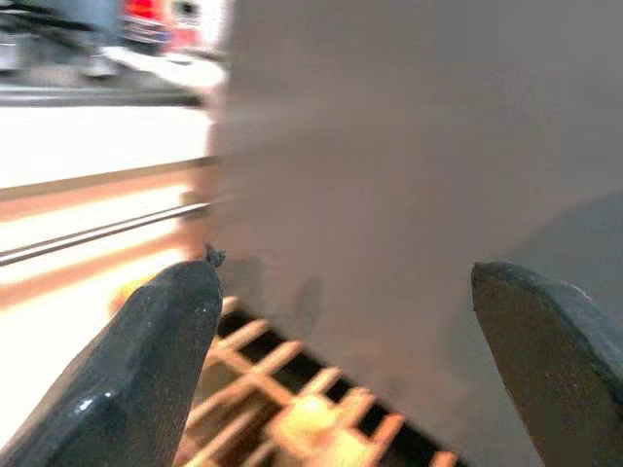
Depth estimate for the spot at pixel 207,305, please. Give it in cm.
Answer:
About 8.8 cm.
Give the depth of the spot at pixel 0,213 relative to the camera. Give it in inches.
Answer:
About 10.9 in.
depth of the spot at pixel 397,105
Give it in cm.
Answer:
About 25.1 cm.
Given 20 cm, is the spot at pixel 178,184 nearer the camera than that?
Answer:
No.
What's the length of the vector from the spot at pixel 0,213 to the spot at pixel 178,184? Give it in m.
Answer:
About 0.145 m.
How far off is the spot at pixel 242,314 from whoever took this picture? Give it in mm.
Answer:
About 411 mm.
